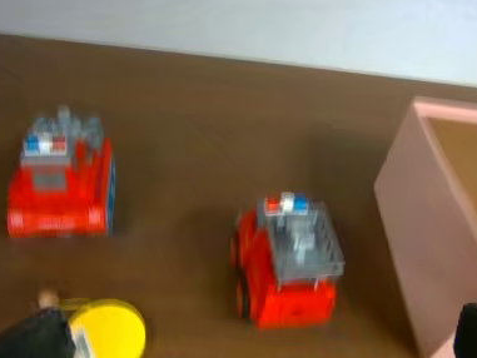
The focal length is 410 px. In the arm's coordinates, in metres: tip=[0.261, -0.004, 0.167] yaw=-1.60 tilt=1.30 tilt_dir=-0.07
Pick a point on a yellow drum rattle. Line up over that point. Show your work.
Yellow drum rattle: at (108, 327)
Spot straight below the gripper: below the picture
Offset right in the picture ≈ -0.077 m
Offset up in the picture ≈ 0.083 m
Picture right, in the arm's axes = (cos(yaw), sin(yaw)) = (cos(-1.60), sin(-1.60)) = (-0.029, -1.000)
Picture up, in the arm's axes = (-sin(yaw), cos(yaw)) = (1.000, -0.029)
Move = offset right · picture right + offset up · picture up = -0.077 · (-0.029, -1.000) + 0.083 · (1.000, -0.029) = (0.085, 0.075) m
Target = tip + move = (0.261, -0.004) + (0.085, 0.075) = (0.346, 0.071) m
Length of the move = √(0.085² + 0.075²) = 0.113 m
Lined up before the move (within 0.02 m)? 0.113 ≥ 0.02, so no
